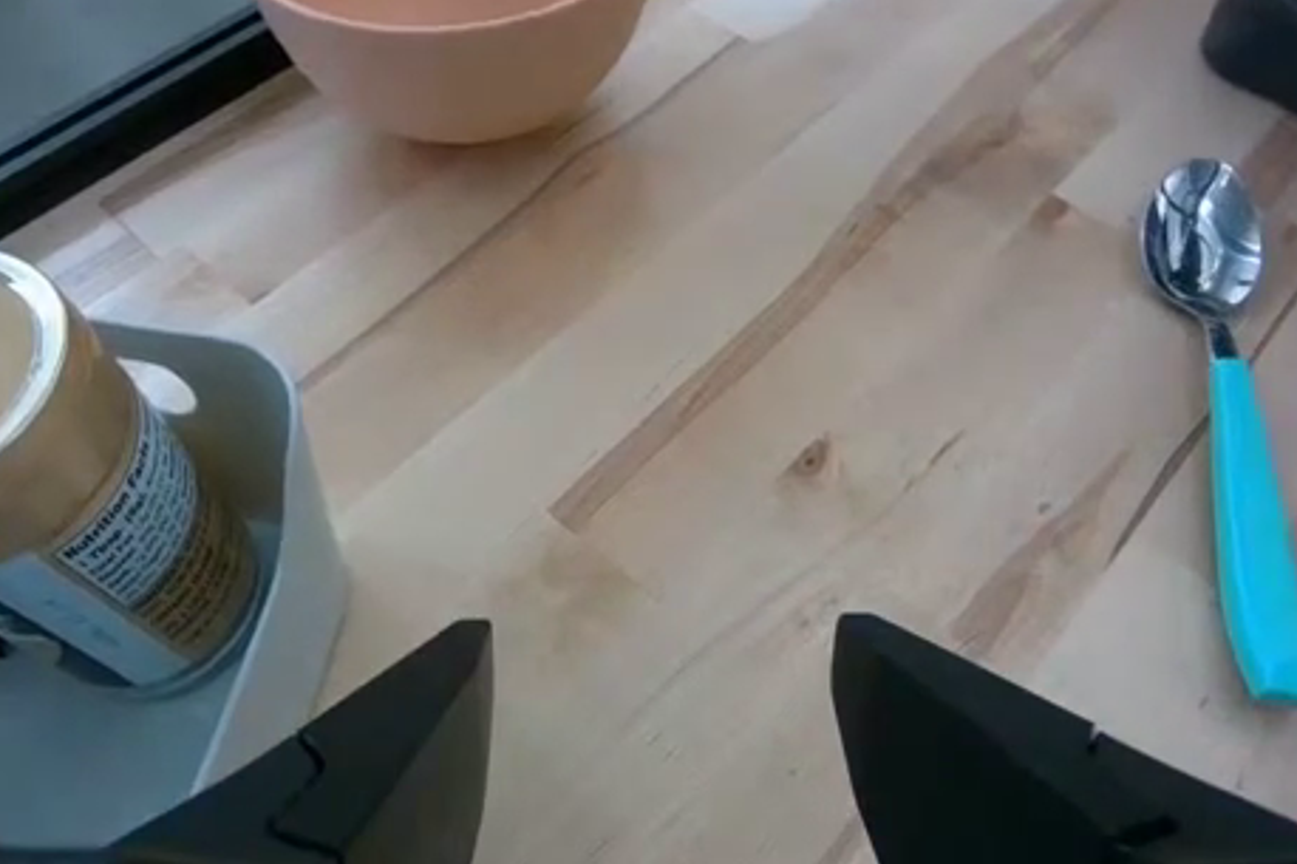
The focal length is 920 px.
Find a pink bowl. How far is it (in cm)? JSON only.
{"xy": [457, 58], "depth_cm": 28.1}
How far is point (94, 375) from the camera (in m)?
0.17
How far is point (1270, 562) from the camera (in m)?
0.25
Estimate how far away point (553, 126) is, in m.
0.36
